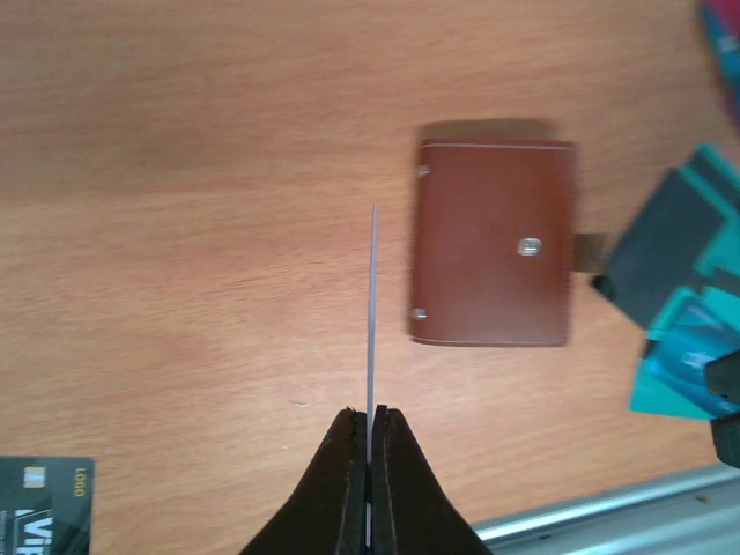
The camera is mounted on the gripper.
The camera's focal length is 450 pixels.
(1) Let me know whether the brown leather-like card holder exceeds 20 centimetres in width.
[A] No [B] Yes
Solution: [A] No
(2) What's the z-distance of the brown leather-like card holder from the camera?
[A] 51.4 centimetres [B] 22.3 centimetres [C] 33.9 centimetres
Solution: [B] 22.3 centimetres
